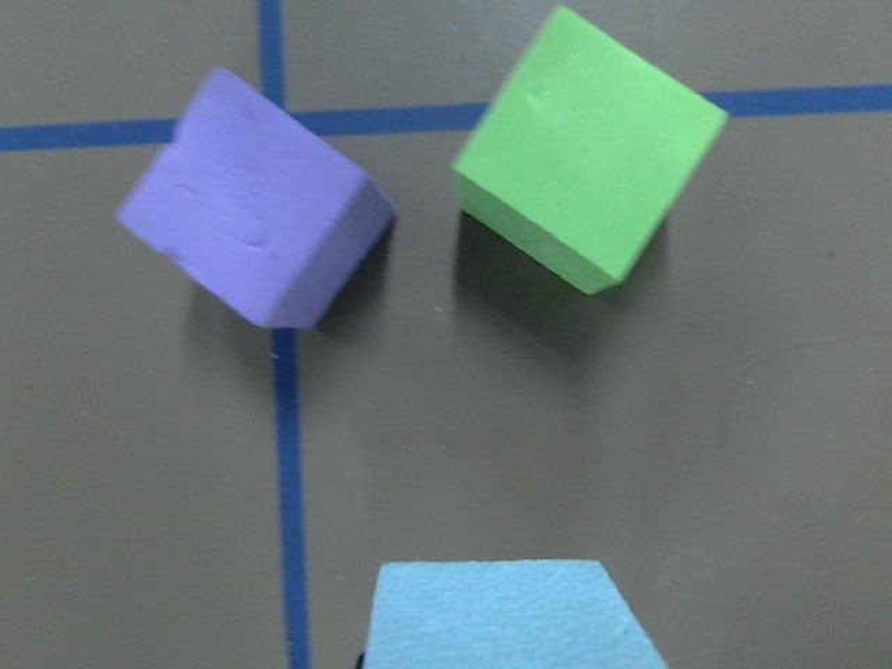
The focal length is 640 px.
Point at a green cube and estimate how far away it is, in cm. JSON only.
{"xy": [574, 166], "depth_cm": 19.5}
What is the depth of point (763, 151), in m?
0.250
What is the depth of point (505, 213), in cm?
21.3
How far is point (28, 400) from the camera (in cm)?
27.0
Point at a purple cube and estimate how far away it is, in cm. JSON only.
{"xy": [265, 215], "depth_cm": 20.2}
